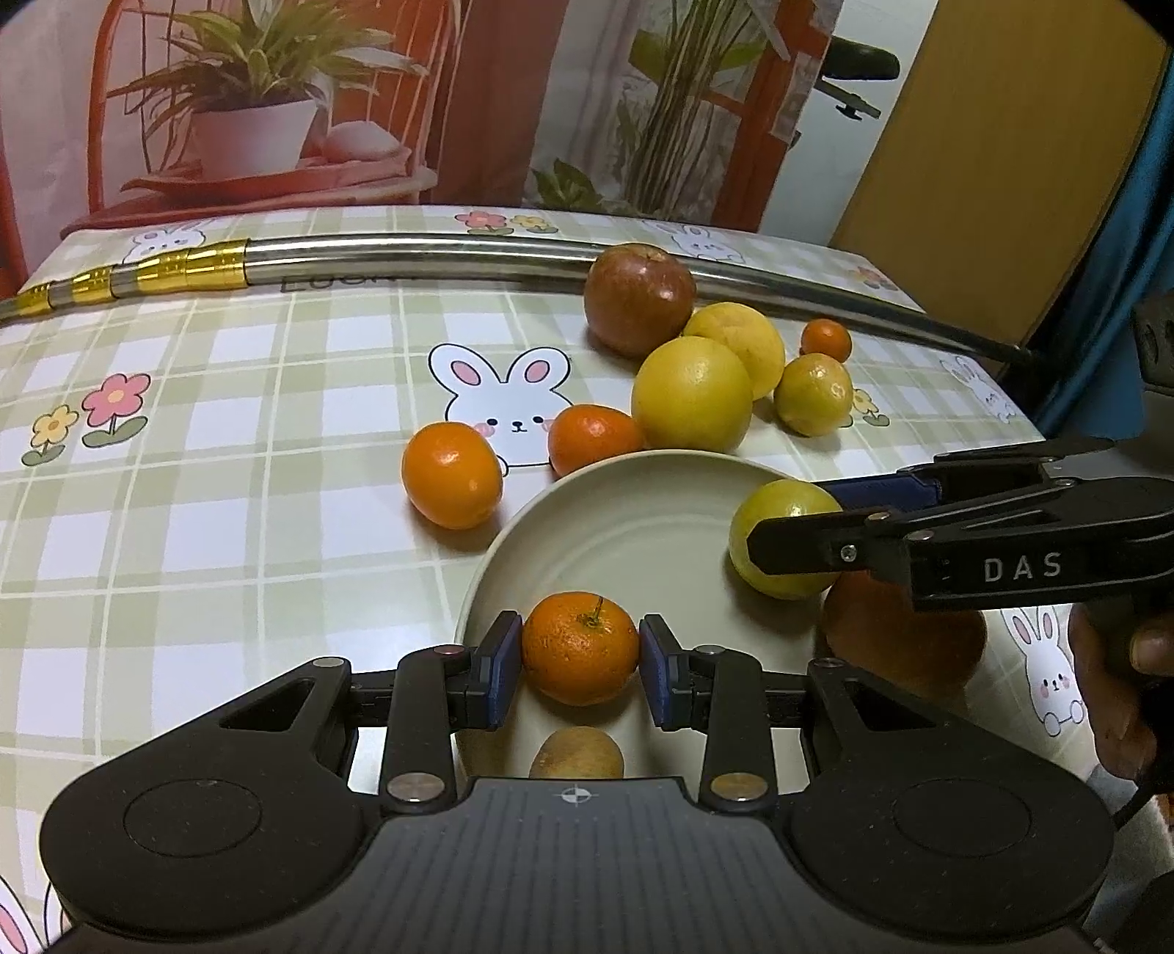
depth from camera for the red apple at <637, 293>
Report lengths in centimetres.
26.4 centimetres

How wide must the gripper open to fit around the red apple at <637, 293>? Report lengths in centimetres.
5.7 centimetres

